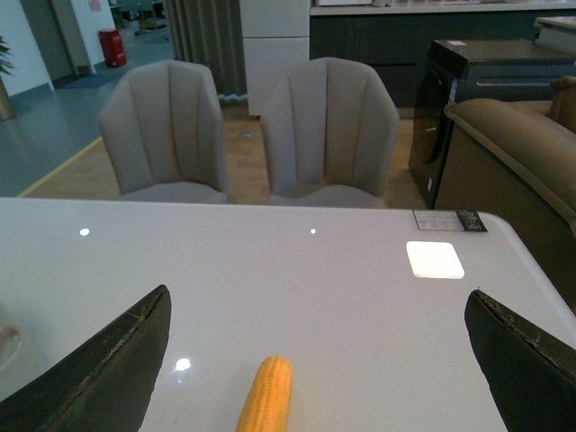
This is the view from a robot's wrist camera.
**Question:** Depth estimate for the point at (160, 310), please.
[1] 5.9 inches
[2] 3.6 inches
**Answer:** [2] 3.6 inches

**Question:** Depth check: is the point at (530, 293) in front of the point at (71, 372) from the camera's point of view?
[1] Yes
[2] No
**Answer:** [2] No

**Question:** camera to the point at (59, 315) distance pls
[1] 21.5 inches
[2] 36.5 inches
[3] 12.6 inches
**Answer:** [1] 21.5 inches

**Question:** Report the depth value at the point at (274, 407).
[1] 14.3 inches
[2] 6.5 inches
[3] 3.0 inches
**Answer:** [1] 14.3 inches

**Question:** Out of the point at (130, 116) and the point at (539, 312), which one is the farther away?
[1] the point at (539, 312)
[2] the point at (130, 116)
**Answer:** [2] the point at (130, 116)

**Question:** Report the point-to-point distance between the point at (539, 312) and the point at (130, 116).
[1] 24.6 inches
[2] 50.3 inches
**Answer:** [2] 50.3 inches

